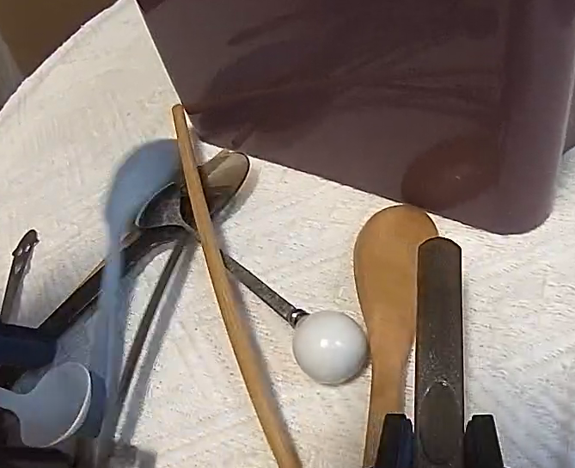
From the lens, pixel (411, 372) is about 6 inches away.
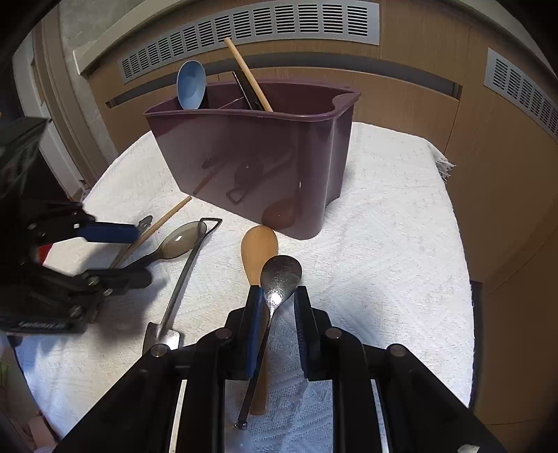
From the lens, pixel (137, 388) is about 2 inches away.
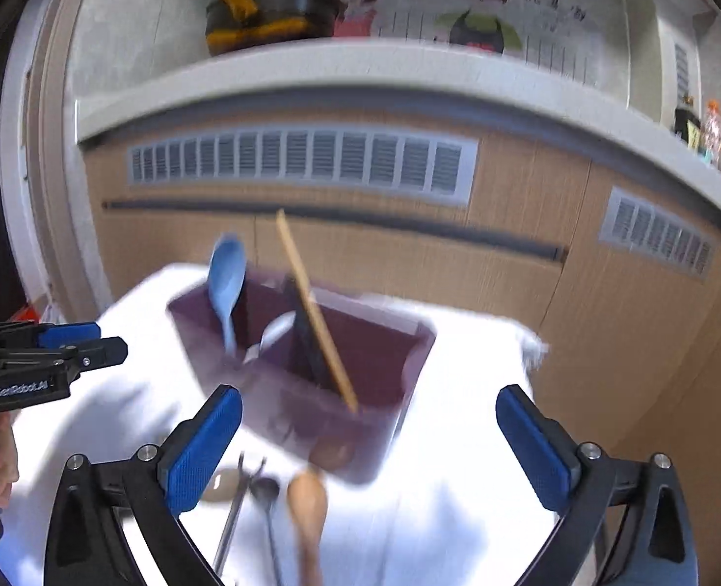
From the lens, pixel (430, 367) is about 12 inches away.
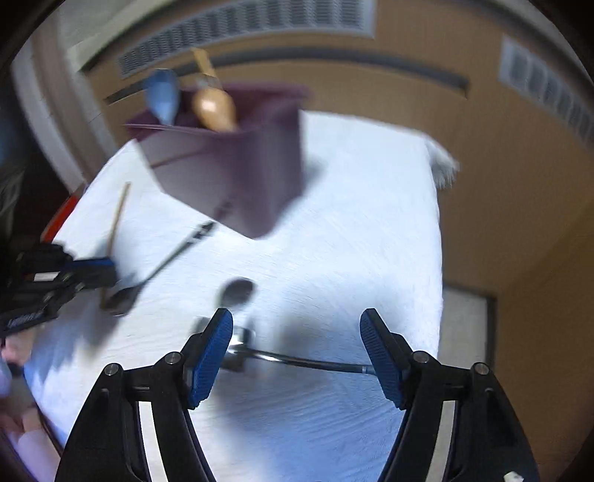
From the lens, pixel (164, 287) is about 7 inches away.
